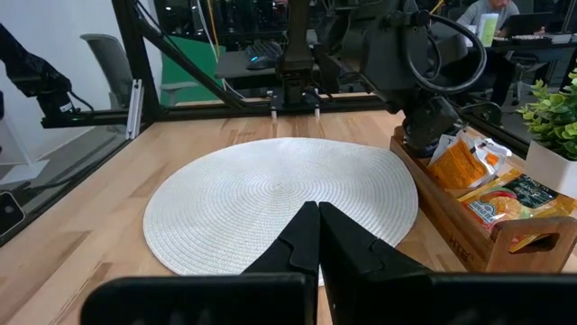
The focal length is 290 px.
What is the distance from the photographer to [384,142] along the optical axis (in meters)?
0.56

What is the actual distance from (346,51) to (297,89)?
0.43 metres

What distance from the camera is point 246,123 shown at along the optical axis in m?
0.70

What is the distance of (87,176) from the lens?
1.614ft

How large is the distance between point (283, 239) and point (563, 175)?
0.40m

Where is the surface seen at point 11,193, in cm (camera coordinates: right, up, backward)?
(-35.7, -3.8, -36.7)

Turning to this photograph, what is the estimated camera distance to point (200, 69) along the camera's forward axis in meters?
0.72

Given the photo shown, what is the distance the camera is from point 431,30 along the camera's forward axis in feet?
1.07

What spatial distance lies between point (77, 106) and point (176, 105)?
246 mm

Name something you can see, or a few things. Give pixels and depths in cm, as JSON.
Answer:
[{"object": "wooden tray", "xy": [469, 225], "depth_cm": 28.5}]

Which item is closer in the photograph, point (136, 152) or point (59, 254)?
point (59, 254)

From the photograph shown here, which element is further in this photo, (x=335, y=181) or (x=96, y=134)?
(x=96, y=134)

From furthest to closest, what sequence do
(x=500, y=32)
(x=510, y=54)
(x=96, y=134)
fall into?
(x=510, y=54)
(x=500, y=32)
(x=96, y=134)

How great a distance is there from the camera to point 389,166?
470mm

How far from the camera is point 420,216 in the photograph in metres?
0.36

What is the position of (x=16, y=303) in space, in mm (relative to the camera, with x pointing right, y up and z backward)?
(-259, -131, -272)

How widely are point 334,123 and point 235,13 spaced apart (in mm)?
2771

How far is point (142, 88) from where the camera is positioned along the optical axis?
67.9 cm
